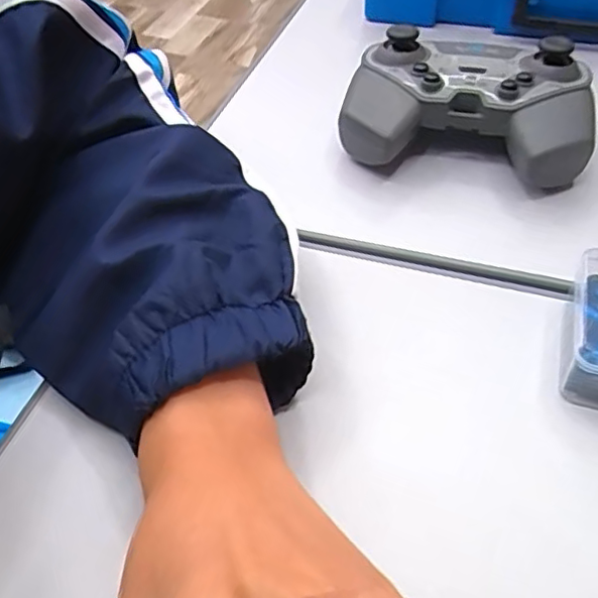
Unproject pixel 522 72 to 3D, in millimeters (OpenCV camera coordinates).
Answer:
(128, -130, 347)

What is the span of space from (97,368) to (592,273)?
22.3 centimetres

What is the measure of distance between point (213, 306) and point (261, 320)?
0.065 feet

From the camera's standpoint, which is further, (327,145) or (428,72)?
(327,145)

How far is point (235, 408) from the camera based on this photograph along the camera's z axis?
22.2 cm

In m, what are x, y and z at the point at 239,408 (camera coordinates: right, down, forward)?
(-0.022, 0.040, 0.223)

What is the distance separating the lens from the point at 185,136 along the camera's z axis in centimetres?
29.4

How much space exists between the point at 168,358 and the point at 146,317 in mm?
23

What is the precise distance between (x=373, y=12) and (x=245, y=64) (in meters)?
1.296

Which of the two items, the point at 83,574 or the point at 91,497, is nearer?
the point at 83,574

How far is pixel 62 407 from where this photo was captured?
26.6 cm

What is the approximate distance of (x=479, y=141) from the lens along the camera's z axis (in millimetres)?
361

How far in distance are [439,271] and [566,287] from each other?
6.1 centimetres

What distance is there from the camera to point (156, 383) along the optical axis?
0.712 ft

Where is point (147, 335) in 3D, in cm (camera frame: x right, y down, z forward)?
(-5.8, 1.4, 23.2)

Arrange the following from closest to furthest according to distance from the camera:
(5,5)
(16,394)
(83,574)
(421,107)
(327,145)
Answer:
(83,574) → (5,5) → (421,107) → (16,394) → (327,145)

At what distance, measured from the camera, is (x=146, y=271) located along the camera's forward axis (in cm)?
24.2

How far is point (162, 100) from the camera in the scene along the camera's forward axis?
29.6cm

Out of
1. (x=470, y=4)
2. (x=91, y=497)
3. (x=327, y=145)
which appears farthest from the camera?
(x=327, y=145)

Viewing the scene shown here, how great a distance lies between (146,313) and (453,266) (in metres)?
0.159

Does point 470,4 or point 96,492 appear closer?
point 96,492

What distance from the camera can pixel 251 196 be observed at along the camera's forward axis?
0.915 ft

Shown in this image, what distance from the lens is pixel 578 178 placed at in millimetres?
349
